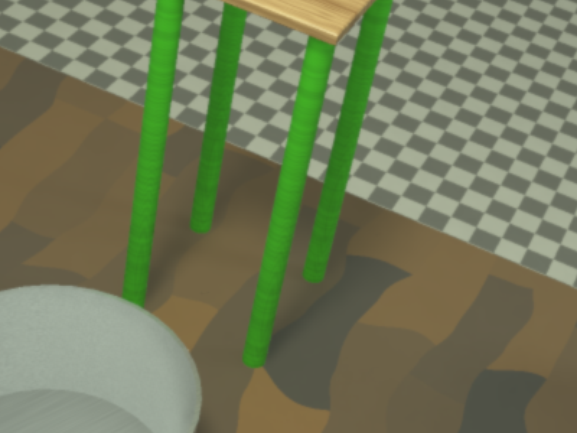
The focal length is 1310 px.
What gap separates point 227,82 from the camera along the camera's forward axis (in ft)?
3.092

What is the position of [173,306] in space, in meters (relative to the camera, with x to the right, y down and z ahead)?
(-0.084, 0.066, 0.966)

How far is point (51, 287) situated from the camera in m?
0.825

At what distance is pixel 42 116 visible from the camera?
111.4 centimetres

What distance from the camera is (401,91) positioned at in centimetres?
246.5

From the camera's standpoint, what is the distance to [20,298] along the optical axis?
823 millimetres

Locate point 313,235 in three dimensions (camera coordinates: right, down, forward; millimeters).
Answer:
(19, 15, 986)

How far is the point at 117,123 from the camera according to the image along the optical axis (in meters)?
1.124

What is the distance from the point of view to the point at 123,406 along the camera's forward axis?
877 mm

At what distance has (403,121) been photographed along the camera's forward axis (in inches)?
94.08

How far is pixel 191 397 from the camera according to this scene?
79.6 cm
